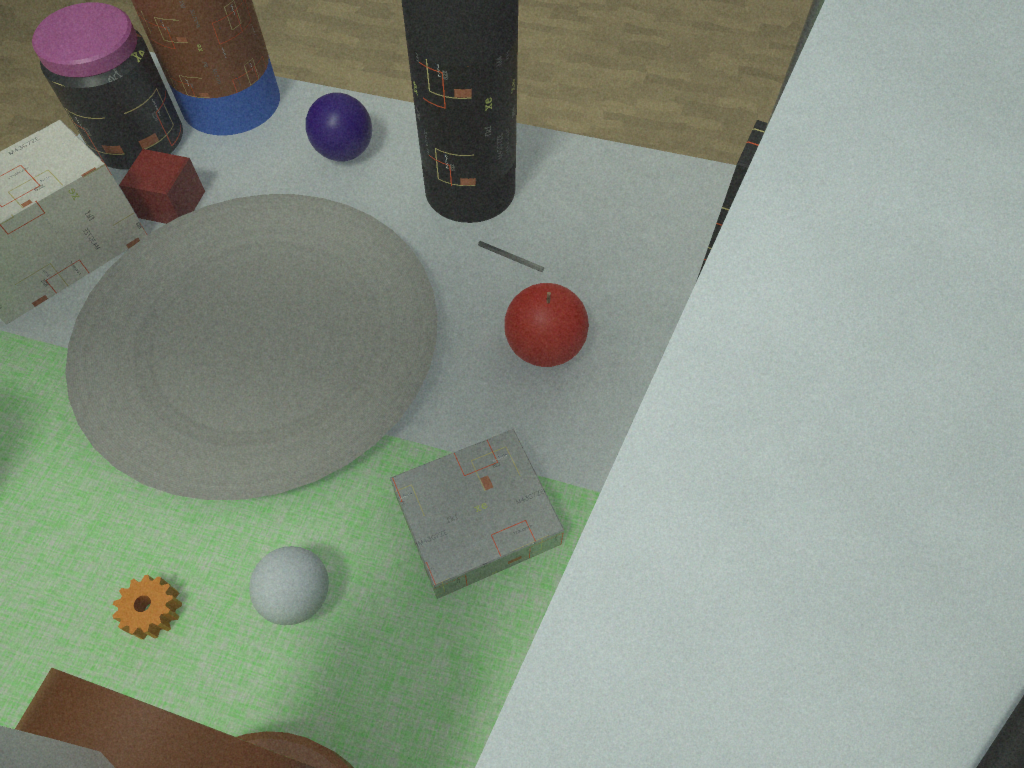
Q1. Which is further into the scene, the plate near x=251, y=347 or the spot at x=821, y=713?
[A] the spot at x=821, y=713
[B] the plate near x=251, y=347
A1. [B]

Q2. How far does the camera sit from the spot at x=186, y=2?
[A] 34.3 centimetres
[B] 58.0 centimetres
A2. [B]

Q3. how far away is the plate near x=251, y=347 from the spot at x=271, y=330
(in centimetres)
A3. 1.9 centimetres

Q4. Determine whether the cube near x=162, y=186 or the box near x=477, y=512 is closer to the camera.
[A] the box
[B] the cube
A4. [A]

